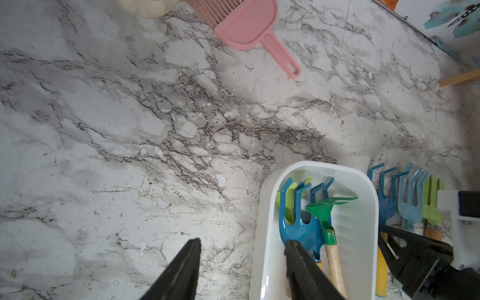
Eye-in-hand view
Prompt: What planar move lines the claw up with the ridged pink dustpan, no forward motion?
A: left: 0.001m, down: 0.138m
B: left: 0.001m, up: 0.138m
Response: B

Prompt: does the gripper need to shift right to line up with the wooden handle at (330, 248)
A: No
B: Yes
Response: B

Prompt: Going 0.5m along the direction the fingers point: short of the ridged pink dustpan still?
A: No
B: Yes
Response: A

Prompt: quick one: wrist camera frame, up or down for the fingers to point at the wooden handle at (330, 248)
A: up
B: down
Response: B

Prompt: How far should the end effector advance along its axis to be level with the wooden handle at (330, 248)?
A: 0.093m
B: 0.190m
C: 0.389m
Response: A

